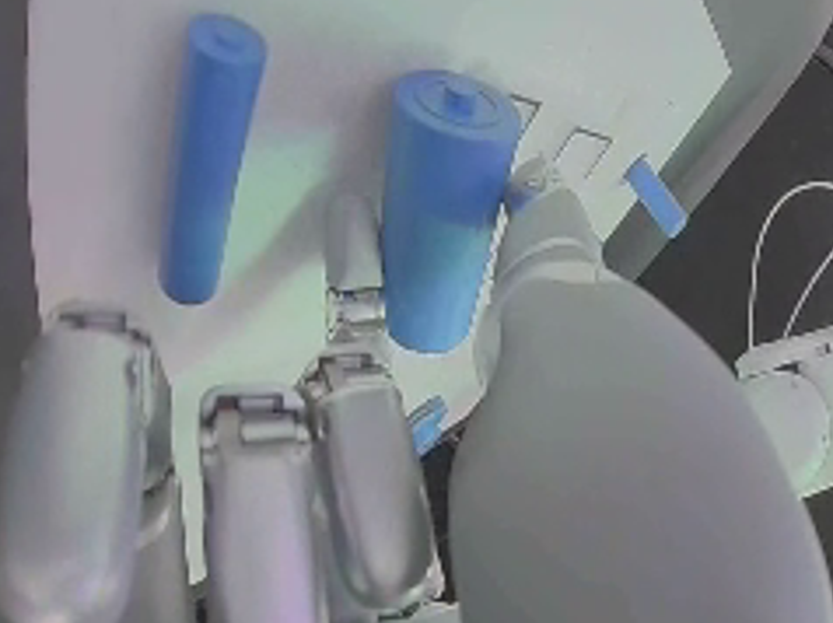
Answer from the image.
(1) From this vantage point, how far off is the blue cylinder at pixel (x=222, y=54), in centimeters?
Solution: approx. 6.5 cm
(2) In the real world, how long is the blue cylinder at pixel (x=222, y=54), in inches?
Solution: approx. 1.9 in
